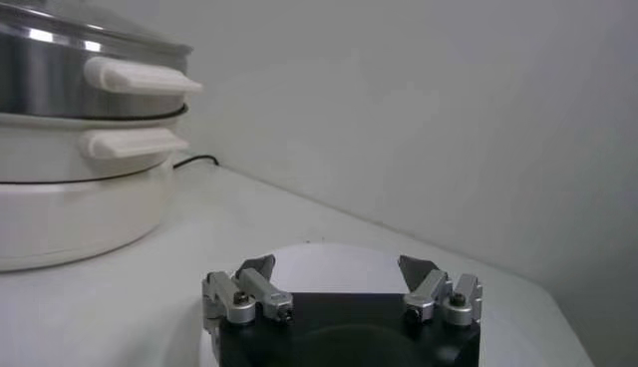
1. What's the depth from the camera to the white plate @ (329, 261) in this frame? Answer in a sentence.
The range from the camera to the white plate @ (329, 261) is 15.8in.
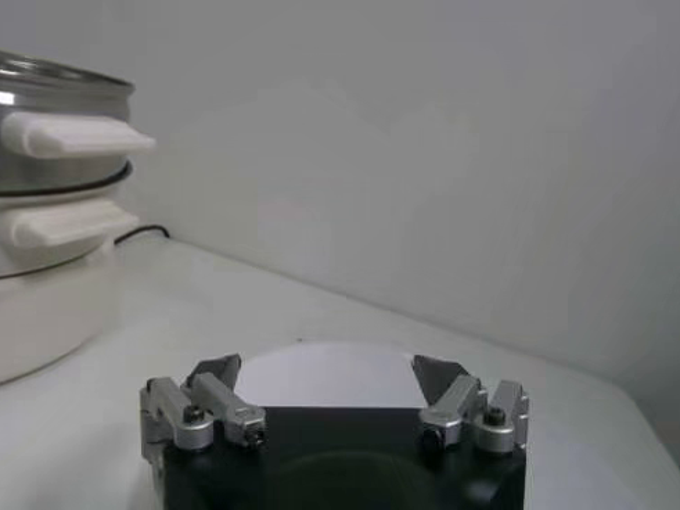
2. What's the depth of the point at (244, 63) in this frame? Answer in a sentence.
The range from the camera to the point at (244, 63) is 23.0in.
